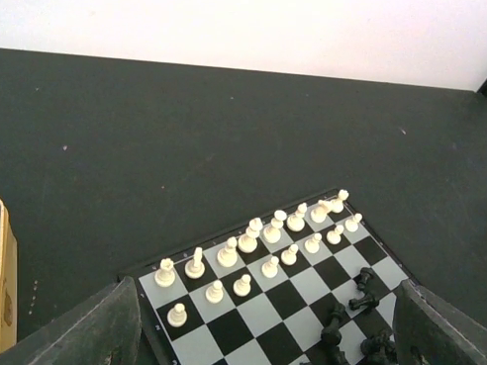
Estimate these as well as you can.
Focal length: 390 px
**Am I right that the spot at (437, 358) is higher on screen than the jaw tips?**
no

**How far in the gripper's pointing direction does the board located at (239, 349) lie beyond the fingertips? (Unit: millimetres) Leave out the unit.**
156

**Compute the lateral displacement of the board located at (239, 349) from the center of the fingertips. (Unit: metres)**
0.025 left

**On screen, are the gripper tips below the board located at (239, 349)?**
no

